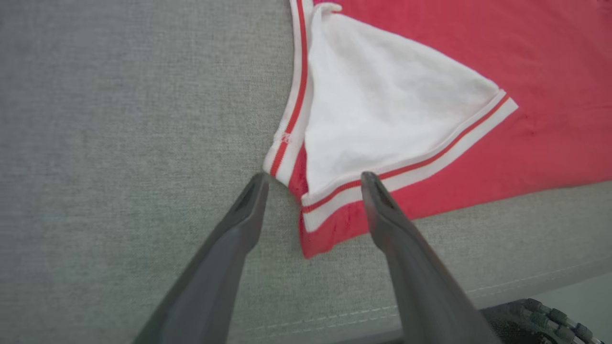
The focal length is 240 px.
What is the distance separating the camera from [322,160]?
0.399 feet

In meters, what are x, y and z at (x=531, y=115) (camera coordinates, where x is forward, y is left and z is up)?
(0.162, -0.164, 0.035)

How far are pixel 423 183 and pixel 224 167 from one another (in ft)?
0.367

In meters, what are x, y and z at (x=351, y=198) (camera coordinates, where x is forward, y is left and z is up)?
(0.124, -0.024, -0.018)

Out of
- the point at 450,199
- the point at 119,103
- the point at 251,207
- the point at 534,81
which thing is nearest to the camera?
the point at 251,207

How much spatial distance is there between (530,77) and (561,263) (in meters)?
0.138

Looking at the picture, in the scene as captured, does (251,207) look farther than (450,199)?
No

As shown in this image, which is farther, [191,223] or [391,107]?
[391,107]

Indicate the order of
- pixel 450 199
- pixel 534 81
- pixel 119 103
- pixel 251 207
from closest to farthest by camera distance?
pixel 251 207, pixel 119 103, pixel 450 199, pixel 534 81

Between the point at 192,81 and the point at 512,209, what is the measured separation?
8.11 inches

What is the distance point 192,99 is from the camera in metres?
0.116

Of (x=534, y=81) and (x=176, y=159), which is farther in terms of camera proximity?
(x=534, y=81)

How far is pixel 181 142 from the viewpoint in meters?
0.111

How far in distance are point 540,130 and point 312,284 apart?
7.66 inches

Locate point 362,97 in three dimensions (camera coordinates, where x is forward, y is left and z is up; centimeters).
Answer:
(13.7, -3.4, 4.0)

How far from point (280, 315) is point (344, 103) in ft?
0.379

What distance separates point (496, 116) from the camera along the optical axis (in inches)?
5.95

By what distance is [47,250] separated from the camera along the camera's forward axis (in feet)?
0.299

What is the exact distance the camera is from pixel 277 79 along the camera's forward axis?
0.129 meters

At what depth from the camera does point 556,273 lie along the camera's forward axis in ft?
0.504

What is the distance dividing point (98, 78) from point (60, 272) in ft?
0.291

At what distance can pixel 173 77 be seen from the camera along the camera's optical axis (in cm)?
11.6

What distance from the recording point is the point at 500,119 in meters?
0.152
